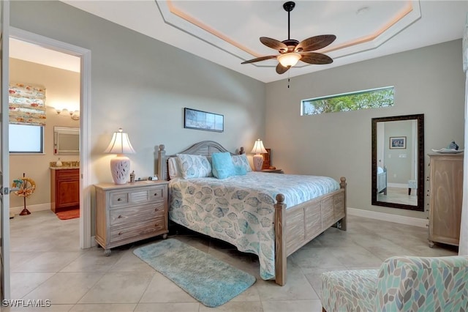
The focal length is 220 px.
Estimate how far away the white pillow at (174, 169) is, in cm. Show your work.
Edge pixels: (171, 157), (175, 178)
Real size ≈ 35.2 cm
Size in pixels = √((175 − 171)² + (178 − 157)²) = 21 px
Distance = focal length × real size ÷ size in pixels = 220 × 35.2 ÷ 21 = 368.8 cm
